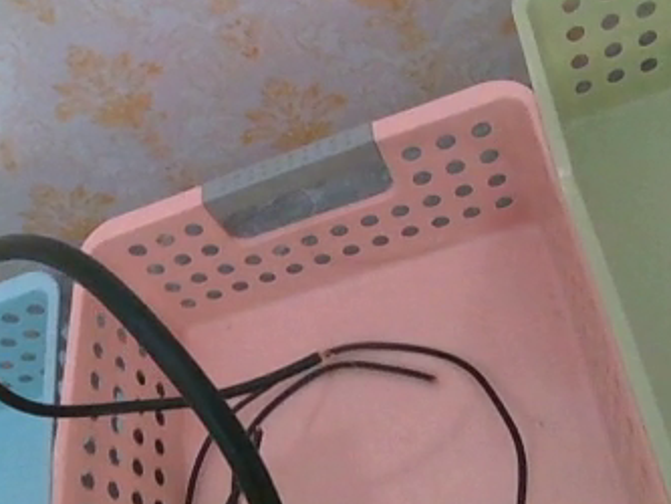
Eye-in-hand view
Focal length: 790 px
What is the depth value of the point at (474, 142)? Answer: 0.333 metres
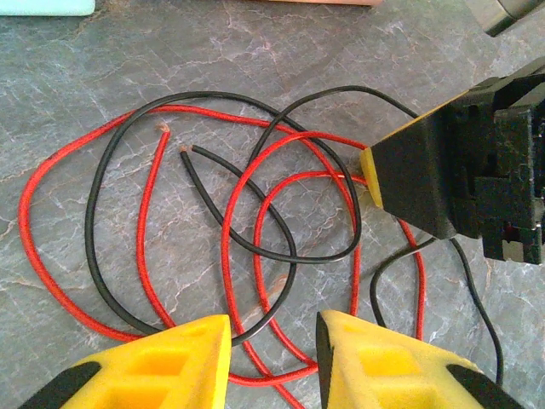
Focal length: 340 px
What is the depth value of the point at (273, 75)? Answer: 0.202 metres
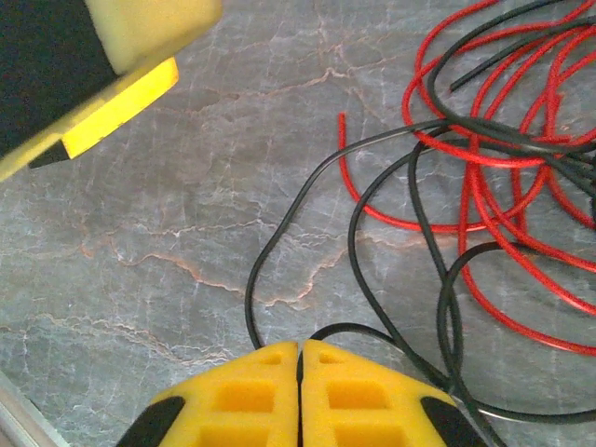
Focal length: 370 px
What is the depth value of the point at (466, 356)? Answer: 0.144 metres
